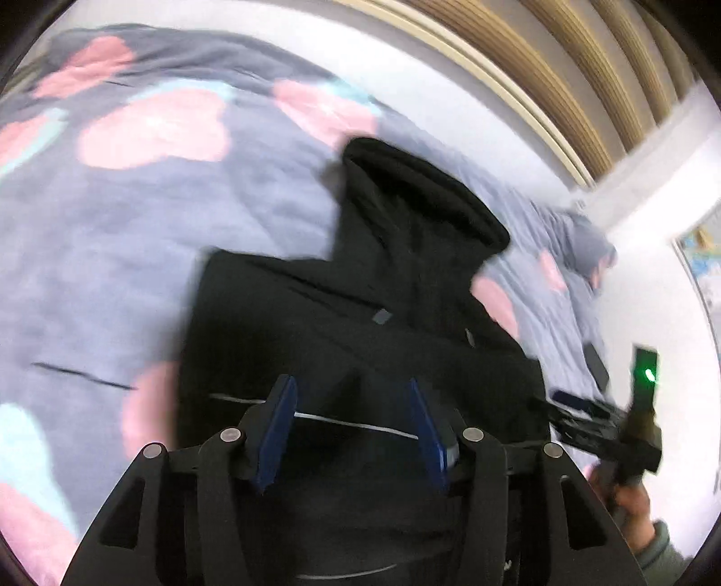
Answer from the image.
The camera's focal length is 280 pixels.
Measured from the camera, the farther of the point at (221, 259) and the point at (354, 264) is the point at (354, 264).
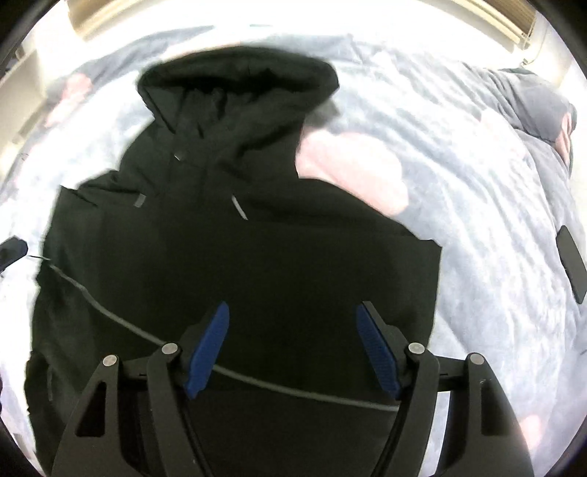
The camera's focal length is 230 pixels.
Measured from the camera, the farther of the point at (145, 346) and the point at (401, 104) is the point at (401, 104).
